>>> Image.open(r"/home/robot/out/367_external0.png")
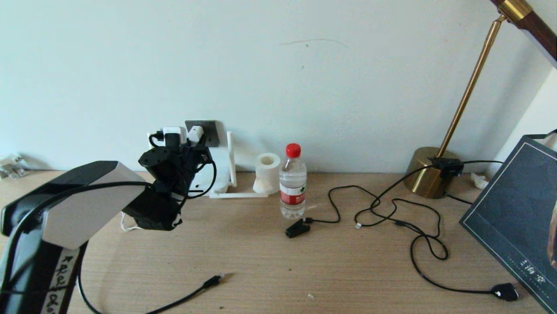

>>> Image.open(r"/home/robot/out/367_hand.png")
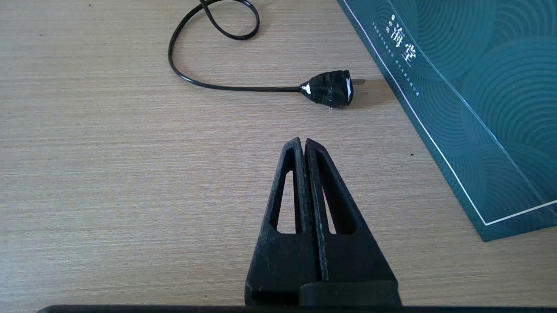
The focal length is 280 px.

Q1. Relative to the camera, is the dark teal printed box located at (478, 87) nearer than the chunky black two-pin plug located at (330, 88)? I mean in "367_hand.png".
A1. Yes

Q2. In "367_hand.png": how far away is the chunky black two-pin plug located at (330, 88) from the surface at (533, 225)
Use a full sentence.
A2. The 3D distance between the surface at (533, 225) and the chunky black two-pin plug located at (330, 88) comes to 7.2 in.

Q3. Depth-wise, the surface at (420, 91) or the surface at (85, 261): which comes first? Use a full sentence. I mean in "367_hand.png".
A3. Between the surface at (420, 91) and the surface at (85, 261), the one that comes first in depth is the surface at (85, 261).

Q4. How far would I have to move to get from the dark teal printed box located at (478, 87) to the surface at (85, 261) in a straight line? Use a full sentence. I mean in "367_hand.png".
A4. Between the dark teal printed box located at (478, 87) and the surface at (85, 261), the distance is 12.3 in.

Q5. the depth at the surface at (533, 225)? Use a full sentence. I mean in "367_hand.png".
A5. The estimated depth of the surface at (533, 225) from the camera is 7.6 in.

